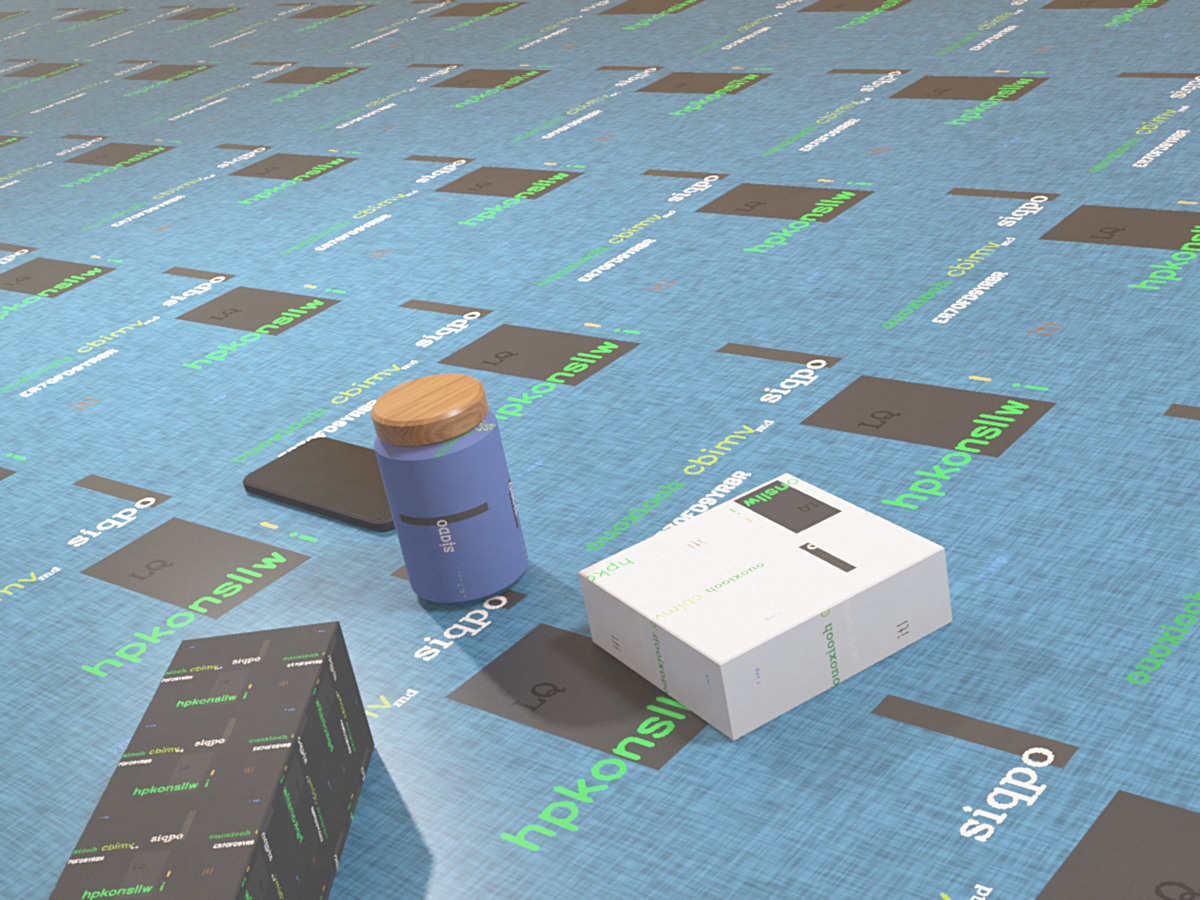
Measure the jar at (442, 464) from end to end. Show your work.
Actual size ~ 12.2 cm
Edge pixels: (421, 377), (477, 602)
Apparent size = sqrt((477 - 421)**2 + (602 - 377)**2) = 232 px
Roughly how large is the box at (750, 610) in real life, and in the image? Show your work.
Actual size ~ 14.7 cm
Edge pixels: (631, 667), (913, 534)
Apparent size = sqrt((913 - 631)**2 + (667 - 534)**2) = 312 px
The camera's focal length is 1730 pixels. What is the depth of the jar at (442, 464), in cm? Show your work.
Depth = focal length * actual size / apparent size = 1730 * 12.2 / 232 = 91.0 cm
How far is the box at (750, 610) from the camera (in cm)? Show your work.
Depth = focal length * actual size / apparent size = 1730 * 14.7 / 312 = 81.5 cm
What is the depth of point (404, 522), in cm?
89.7
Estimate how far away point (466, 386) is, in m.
0.89
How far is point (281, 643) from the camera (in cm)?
77.1
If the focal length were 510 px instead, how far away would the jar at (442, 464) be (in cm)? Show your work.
Depth = focal length * actual size / apparent size = 510 * 12.2 / 232 = 26.8 cm
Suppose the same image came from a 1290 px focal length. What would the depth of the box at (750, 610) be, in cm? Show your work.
Depth = focal length * actual size / apparent size = 1290 * 14.7 / 312 = 60.8 cm
